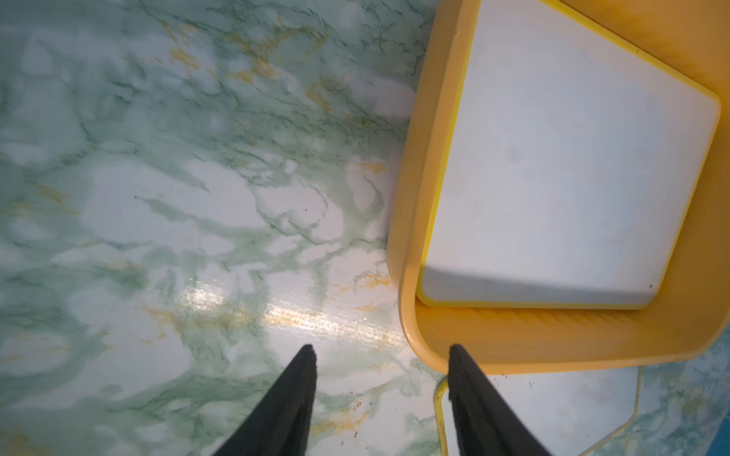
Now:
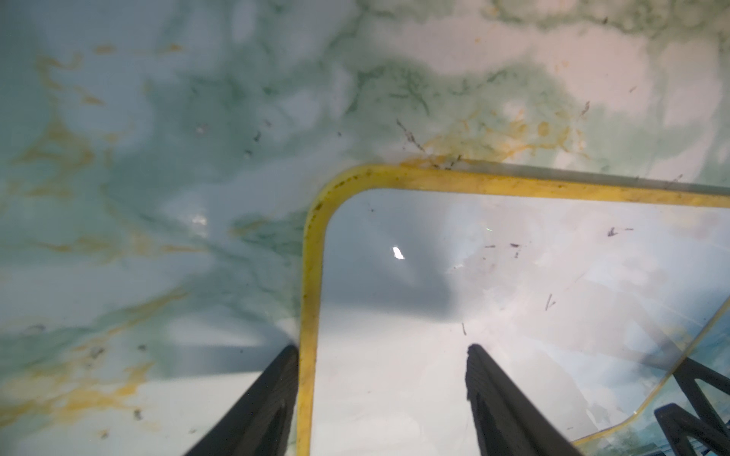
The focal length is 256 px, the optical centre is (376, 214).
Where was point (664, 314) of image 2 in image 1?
[571, 410]
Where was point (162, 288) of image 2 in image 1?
[382, 381]
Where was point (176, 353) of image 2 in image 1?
[376, 406]
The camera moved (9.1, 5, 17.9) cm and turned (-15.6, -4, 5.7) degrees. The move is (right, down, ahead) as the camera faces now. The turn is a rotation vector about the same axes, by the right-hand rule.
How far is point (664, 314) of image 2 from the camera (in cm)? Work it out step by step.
Same point in image 1: (571, 410)
Lens distortion: small, but non-square pixels can throw off triangulation
Estimated depth ~ 17.2 cm
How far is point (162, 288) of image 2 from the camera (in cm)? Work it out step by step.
Same point in image 1: (382, 381)
Lens distortion: small, but non-square pixels can throw off triangulation
Estimated depth ~ 7.0 cm
